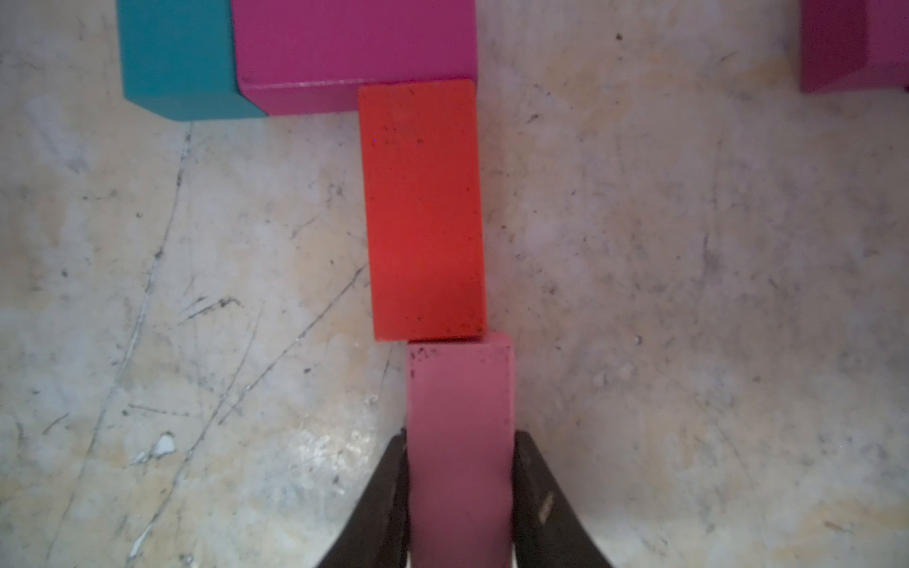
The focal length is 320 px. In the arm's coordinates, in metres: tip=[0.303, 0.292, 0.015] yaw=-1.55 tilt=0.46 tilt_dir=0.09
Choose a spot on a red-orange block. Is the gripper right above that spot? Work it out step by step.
Red-orange block: at (418, 119)
Spot straight below the gripper: (457, 462)
Error right in the image ~ -0.009 m
Error up in the image ~ 0.088 m
Image right, in the arm's axes = (cos(yaw), sin(yaw)) = (cos(-1.55), sin(-1.55)) = (0.021, -1.000)
Image up, in the arm's axes = (-sin(yaw), cos(yaw)) = (1.000, 0.021)
Move = error right * image right + error up * image up = -0.009 * (0.021, -1.000) + 0.088 * (1.000, 0.021) = (0.088, 0.011) m
New position = tip + move = (0.303, 0.292) + (0.088, 0.011) = (0.391, 0.303) m
Length of the move = sqrt(0.088**2 + 0.011**2) = 0.089 m
Lined up (within 0.02 m)? 0.089 >= 0.02, so no
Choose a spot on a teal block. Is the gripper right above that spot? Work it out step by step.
Teal block: at (175, 34)
Spot straight below the gripper: (457, 462)
Error right in the image ~ -0.070 m
Error up in the image ~ 0.108 m
Image right, in the arm's axes = (cos(yaw), sin(yaw)) = (cos(-1.55), sin(-1.55)) = (0.021, -1.000)
Image up, in the arm's axes = (-sin(yaw), cos(yaw)) = (1.000, 0.021)
Move = error right * image right + error up * image up = -0.070 * (0.021, -1.000) + 0.108 * (1.000, 0.021) = (0.107, 0.072) m
New position = tip + move = (0.303, 0.292) + (0.107, 0.072) = (0.410, 0.364) m
Length of the move = sqrt(0.107**2 + 0.072**2) = 0.129 m
Lined up (within 0.02 m)? 0.129 >= 0.02, so no
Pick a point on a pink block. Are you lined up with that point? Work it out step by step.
Pink block: at (314, 50)
Spot straight below the gripper: (457, 462)
Error right in the image ~ -0.036 m
Error up in the image ~ 0.105 m
Image right, in the arm's axes = (cos(yaw), sin(yaw)) = (cos(-1.55), sin(-1.55)) = (0.021, -1.000)
Image up, in the arm's axes = (-sin(yaw), cos(yaw)) = (1.000, 0.021)
Move = error right * image right + error up * image up = -0.036 * (0.021, -1.000) + 0.105 * (1.000, 0.021) = (0.104, 0.038) m
New position = tip + move = (0.303, 0.292) + (0.104, 0.038) = (0.407, 0.330) m
Length of the move = sqrt(0.104**2 + 0.038**2) = 0.111 m
Lined up (within 0.02 m)? 0.111 >= 0.02, so no
